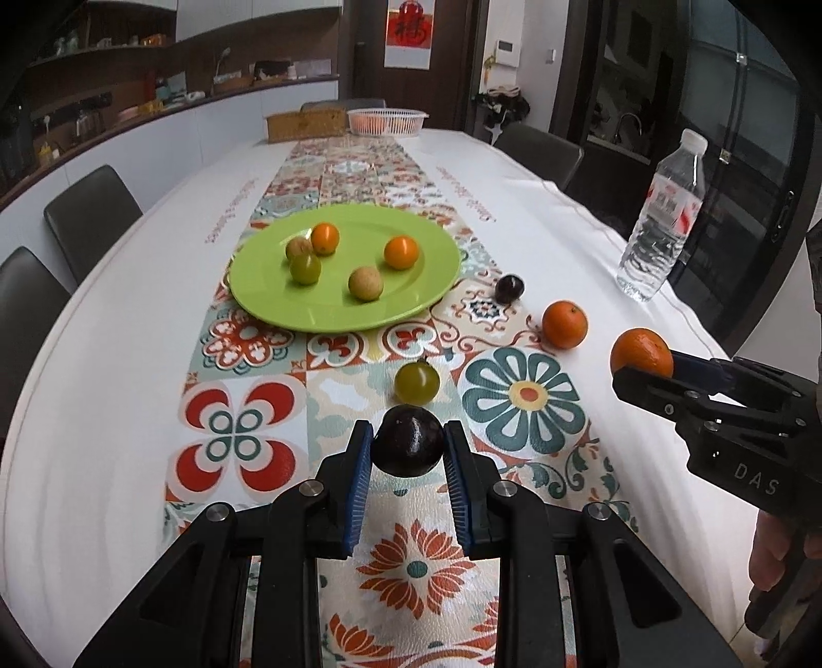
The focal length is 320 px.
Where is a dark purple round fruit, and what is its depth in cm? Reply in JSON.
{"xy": [409, 441], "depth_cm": 10.7}
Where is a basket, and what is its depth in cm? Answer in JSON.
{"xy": [366, 121], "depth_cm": 78.1}
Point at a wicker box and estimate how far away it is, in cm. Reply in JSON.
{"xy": [309, 124], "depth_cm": 75.9}
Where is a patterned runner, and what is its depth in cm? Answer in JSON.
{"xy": [272, 400], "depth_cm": 19.2}
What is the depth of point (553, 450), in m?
0.178
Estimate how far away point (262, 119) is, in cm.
133.3
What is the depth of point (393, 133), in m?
0.820
